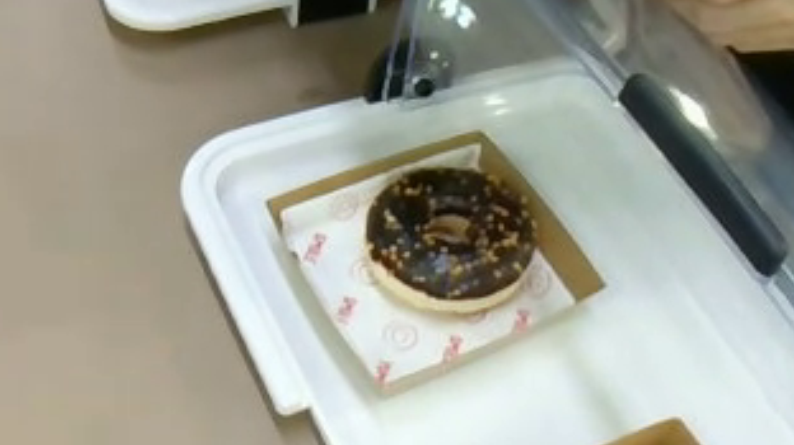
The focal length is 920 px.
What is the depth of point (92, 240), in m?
0.490
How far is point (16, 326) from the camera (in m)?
0.451
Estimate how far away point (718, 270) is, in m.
0.551
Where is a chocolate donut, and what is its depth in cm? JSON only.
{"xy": [451, 235], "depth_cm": 49.6}
